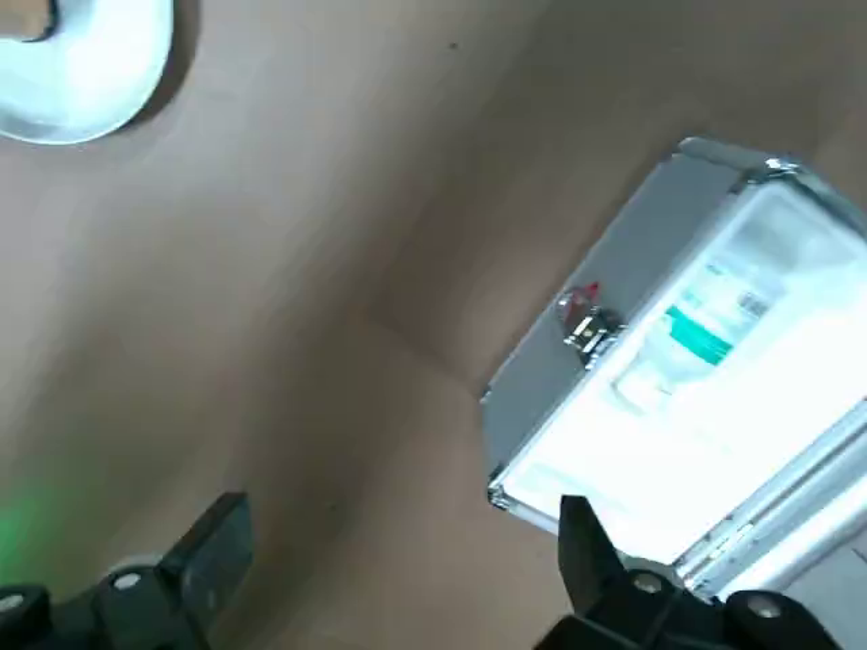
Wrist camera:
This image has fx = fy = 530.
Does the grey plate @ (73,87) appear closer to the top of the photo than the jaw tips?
yes
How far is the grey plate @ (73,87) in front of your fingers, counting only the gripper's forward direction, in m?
around 0.200 m
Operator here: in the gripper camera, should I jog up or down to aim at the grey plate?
up
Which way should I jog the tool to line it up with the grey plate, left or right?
left
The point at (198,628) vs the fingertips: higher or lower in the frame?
lower
